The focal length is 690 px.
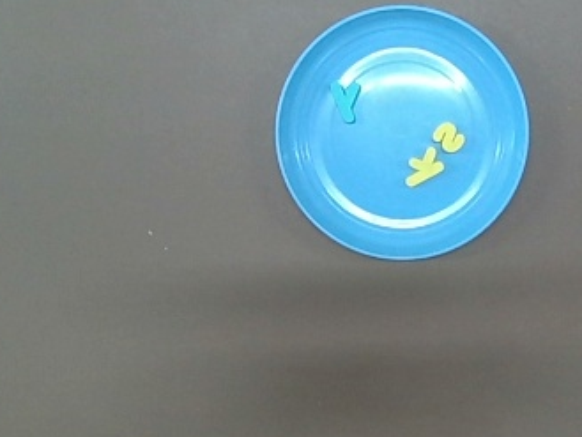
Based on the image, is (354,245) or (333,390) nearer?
(354,245)

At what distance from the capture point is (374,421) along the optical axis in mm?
585

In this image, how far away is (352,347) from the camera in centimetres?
57.9

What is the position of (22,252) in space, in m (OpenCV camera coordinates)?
(-0.219, 0.028, 0.610)

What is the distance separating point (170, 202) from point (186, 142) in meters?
0.051

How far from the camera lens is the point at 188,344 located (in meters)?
0.600

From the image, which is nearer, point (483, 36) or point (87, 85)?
point (483, 36)

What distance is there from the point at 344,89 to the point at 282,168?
8.0cm

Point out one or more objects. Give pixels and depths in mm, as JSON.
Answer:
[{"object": "blue plate", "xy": [363, 218], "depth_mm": 554}]

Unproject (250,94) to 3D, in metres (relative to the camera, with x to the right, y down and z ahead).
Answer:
(-0.031, -0.100, 0.564)

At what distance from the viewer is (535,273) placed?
1.796ft

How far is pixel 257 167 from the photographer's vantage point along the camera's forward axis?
57.1cm

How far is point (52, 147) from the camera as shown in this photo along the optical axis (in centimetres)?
59.4

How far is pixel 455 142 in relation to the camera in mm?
536

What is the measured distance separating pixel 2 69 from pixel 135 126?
0.377ft

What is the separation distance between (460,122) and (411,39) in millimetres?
76

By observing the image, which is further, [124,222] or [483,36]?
[124,222]

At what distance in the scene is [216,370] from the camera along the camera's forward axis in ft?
1.966
